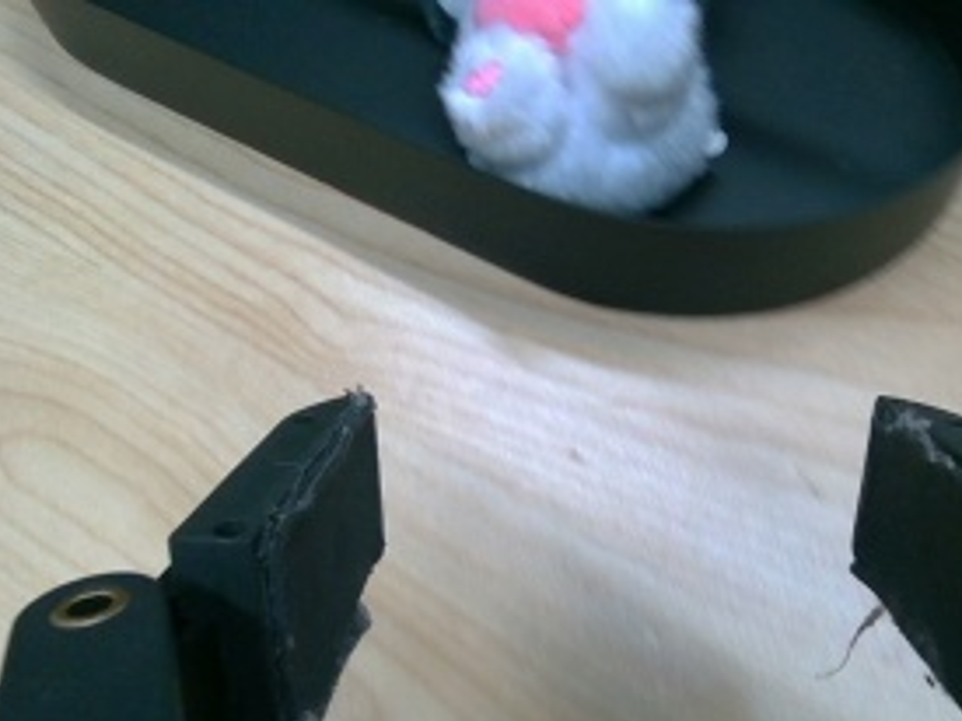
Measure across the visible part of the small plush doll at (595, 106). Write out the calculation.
True size ≈ 5.5 cm
Opposite edges: (446, 106), (715, 106)
Size in the image = 715 − 446 = 269 px
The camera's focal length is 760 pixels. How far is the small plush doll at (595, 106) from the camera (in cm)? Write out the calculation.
Depth = focal length × true size ÷ size in the image = 760 × 5.5 ÷ 269 = 15.5 cm
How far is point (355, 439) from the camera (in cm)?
9.3
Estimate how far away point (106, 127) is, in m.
0.206
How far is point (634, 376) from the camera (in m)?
0.164
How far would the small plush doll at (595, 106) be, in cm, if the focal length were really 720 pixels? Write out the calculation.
Depth = focal length × true size ÷ size in the image = 720 × 5.5 ÷ 269 = 14.7 cm
